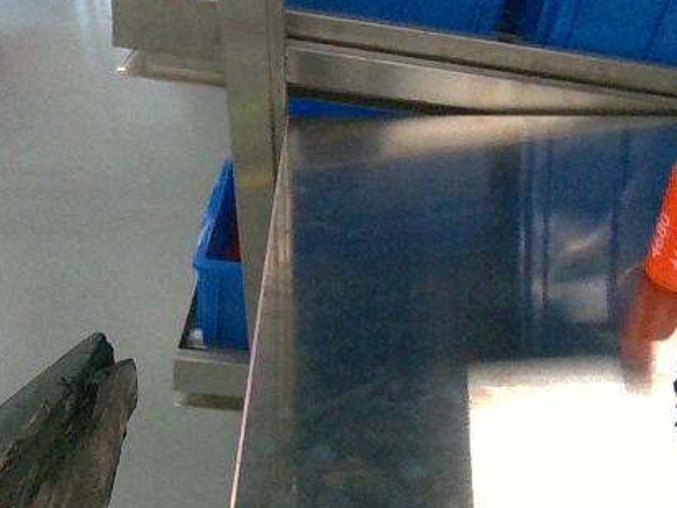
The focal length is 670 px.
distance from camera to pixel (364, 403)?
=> Looks like 37.8 centimetres.
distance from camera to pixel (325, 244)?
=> Looks like 51.5 centimetres.
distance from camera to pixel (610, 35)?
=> Looks like 77.3 centimetres.
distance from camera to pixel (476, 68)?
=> Looks like 74.8 centimetres.
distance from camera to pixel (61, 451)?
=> Looks like 8.3 centimetres.
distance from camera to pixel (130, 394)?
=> Looks like 11.0 centimetres.
